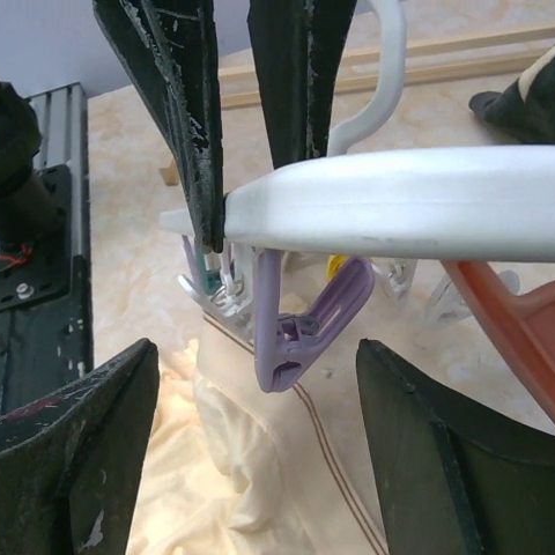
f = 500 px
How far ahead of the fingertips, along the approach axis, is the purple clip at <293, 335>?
around 6 millimeters
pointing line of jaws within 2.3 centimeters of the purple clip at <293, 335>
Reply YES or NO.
YES
